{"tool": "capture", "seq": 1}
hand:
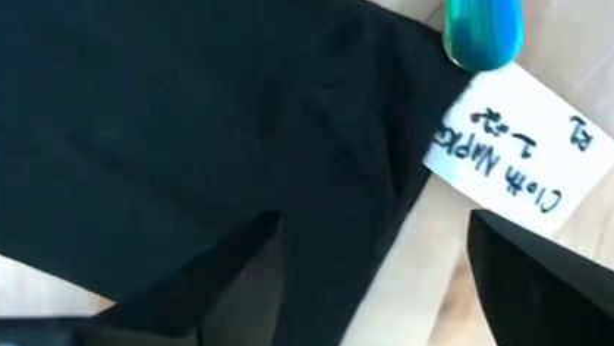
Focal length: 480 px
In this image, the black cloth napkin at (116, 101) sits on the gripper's left.
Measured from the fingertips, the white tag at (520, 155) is 59 mm away.
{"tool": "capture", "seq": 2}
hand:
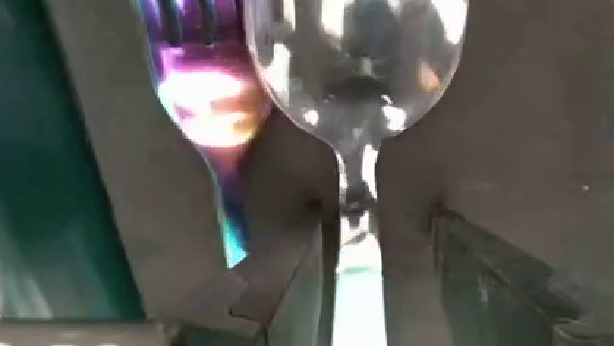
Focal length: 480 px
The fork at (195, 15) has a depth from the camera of 89 mm.
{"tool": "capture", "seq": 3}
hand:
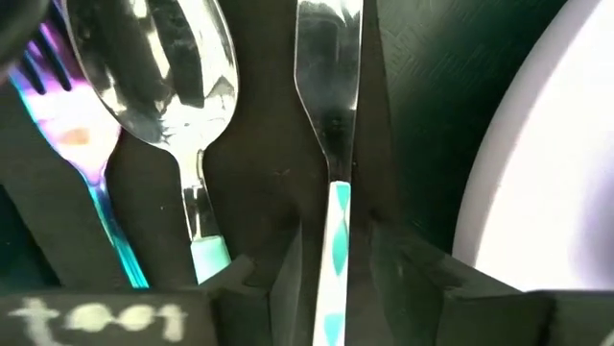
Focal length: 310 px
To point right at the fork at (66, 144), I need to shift 82 mm to the left and 33 mm up.
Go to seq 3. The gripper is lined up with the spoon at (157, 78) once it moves 53 mm to the left and 51 mm up.
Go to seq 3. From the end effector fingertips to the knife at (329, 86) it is 49 mm.
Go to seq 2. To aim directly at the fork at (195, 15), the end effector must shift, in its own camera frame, up.
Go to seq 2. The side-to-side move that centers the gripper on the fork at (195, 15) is 37 mm to the left.
